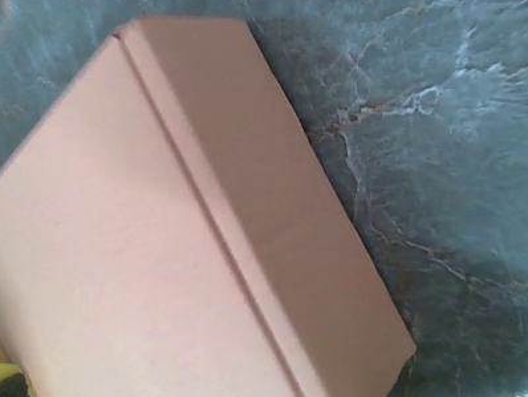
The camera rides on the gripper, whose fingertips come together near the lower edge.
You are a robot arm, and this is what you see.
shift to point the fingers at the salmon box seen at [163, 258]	29 mm left, 3 mm up
